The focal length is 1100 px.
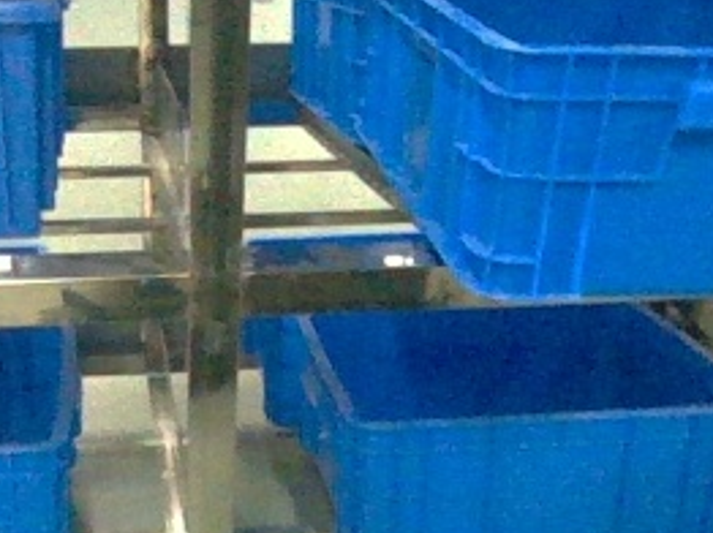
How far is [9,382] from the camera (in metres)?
1.24

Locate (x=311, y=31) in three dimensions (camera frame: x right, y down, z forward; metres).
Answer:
(-0.054, -0.274, 1.296)

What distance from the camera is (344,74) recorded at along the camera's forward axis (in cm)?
115.6

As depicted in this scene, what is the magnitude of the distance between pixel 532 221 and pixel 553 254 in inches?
1.01

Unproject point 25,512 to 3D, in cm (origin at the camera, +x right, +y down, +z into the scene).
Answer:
(-30.3, 22.8, 97.8)

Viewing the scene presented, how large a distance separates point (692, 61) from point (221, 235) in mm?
311

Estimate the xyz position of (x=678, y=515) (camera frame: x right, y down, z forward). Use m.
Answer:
(0.319, 0.251, 1.151)

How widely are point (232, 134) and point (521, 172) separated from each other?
18.5 cm

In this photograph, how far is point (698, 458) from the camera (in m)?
1.12

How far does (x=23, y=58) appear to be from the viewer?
741 mm

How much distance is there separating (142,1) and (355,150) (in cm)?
40.0

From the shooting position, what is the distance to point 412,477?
42.00 inches

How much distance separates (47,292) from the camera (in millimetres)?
746

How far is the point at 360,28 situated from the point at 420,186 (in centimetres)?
28.9

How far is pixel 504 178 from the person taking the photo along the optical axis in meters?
0.68

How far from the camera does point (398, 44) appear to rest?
35.94 inches

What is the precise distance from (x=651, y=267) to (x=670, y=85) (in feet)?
0.39

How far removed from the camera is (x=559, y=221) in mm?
692
